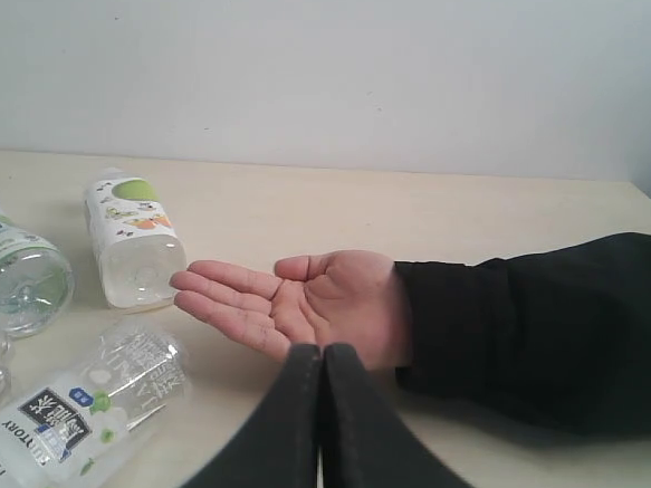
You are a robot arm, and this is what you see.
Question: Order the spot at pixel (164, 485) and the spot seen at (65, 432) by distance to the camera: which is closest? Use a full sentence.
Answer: Weighing the spot at pixel (164, 485) against the spot seen at (65, 432) for camera distance, the nearer is the spot seen at (65, 432).

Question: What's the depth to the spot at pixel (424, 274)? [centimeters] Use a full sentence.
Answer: The estimated depth of the spot at pixel (424, 274) from the camera is 33.4 cm.

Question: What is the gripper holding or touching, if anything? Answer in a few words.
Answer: Nothing that can be seen

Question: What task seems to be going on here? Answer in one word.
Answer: Handover

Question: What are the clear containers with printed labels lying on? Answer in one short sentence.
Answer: They are lying on a light-coloured tabletop.

